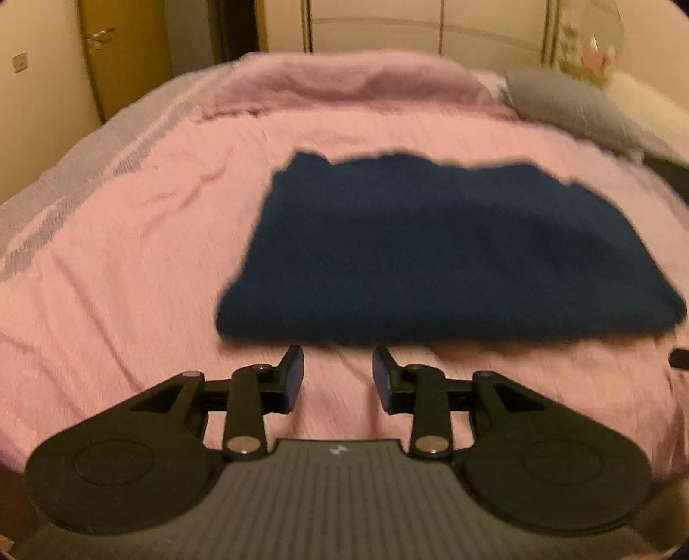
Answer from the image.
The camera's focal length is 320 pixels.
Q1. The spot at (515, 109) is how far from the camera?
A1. I'd estimate 632 mm.

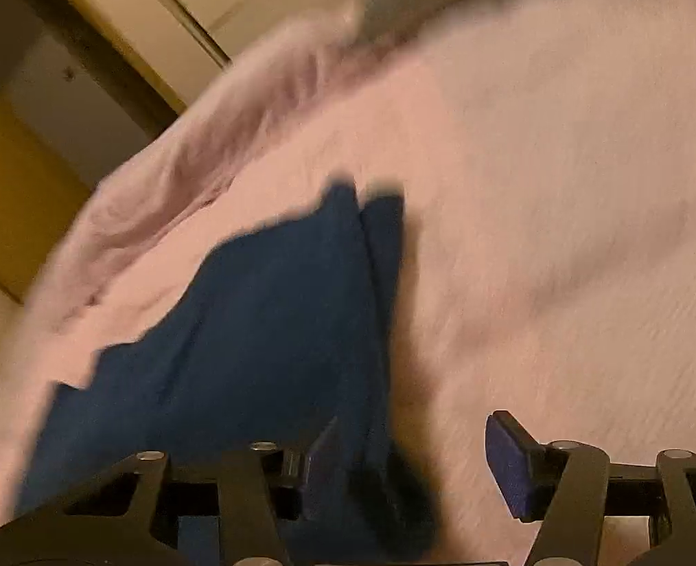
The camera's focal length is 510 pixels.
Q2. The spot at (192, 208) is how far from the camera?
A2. I'd estimate 780 mm.

